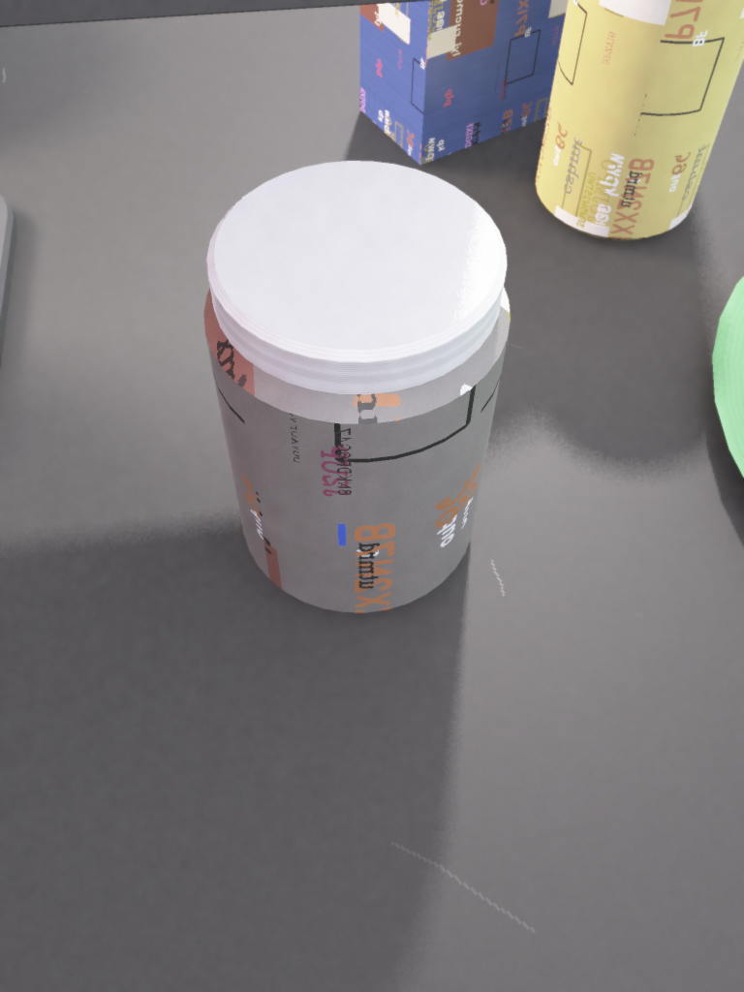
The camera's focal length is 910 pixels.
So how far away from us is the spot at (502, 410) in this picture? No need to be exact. 357 mm
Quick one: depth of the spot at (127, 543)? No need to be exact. 320 mm
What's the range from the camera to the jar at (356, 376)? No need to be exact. 211 mm
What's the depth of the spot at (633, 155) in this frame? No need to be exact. 375 mm
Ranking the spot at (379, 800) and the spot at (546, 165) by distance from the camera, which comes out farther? The spot at (546, 165)
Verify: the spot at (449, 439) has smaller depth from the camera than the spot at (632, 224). Yes
